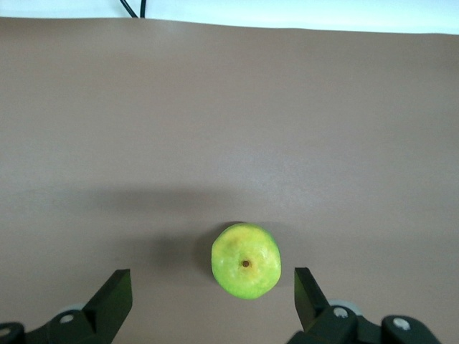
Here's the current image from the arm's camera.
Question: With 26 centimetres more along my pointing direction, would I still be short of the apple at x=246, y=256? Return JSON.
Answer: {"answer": false}

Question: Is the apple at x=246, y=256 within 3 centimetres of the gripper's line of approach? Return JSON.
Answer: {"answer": false}

